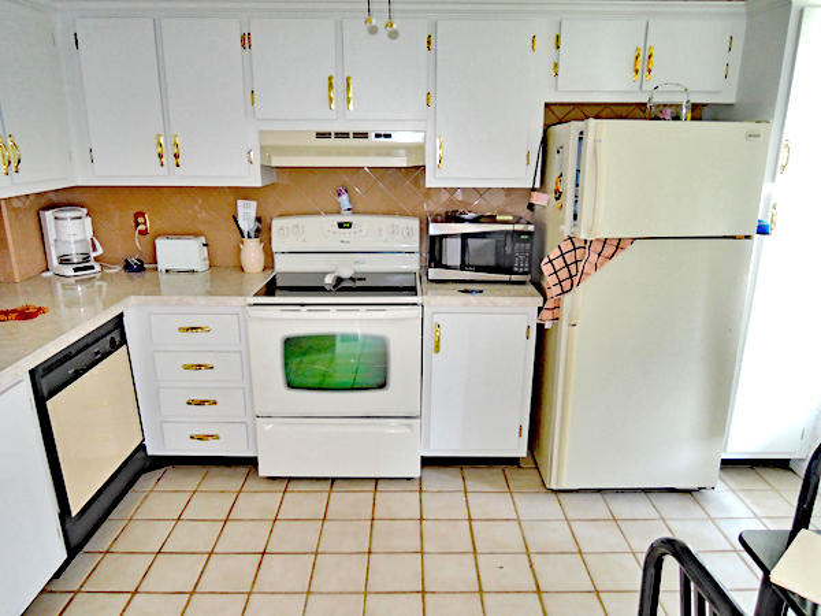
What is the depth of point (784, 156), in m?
2.315
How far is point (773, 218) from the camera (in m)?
2.380
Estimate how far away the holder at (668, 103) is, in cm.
236.5
